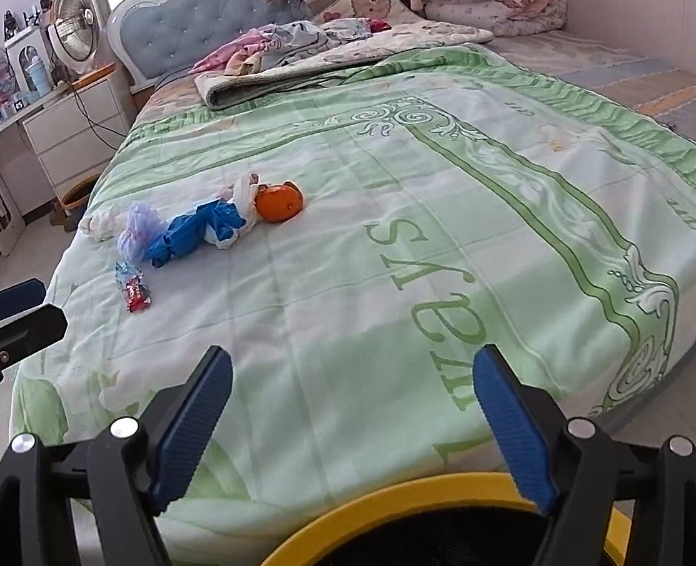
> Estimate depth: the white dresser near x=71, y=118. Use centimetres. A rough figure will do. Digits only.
147
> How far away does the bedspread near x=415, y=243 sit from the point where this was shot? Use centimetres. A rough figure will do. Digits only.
37
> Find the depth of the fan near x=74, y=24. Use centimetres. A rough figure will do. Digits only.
124
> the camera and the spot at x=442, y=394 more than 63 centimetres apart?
no
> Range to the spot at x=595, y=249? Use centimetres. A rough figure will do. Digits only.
32
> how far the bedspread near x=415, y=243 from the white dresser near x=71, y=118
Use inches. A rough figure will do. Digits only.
80
